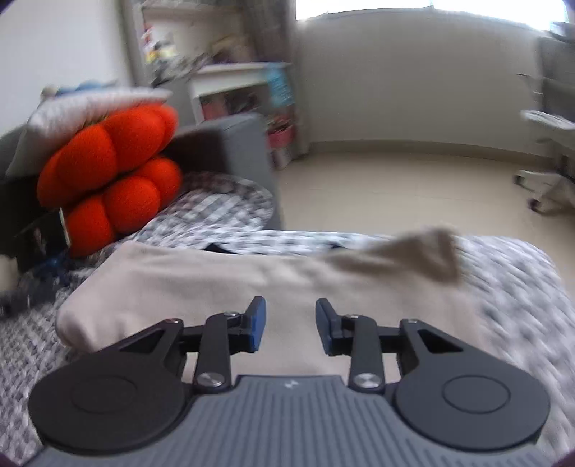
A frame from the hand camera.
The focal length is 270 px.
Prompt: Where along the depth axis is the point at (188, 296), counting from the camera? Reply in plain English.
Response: 9.3 inches or so.

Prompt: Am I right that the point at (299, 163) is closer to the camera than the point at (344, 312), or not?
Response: no

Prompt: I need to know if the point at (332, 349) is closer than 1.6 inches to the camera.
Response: no

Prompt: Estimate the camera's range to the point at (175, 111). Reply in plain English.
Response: The camera is 40.4 inches from the point at (175, 111).

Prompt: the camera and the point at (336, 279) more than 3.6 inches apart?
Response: yes

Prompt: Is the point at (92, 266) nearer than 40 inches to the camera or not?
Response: yes

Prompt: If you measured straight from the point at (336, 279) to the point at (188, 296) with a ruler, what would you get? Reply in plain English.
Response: Best guess: 5.4 inches.

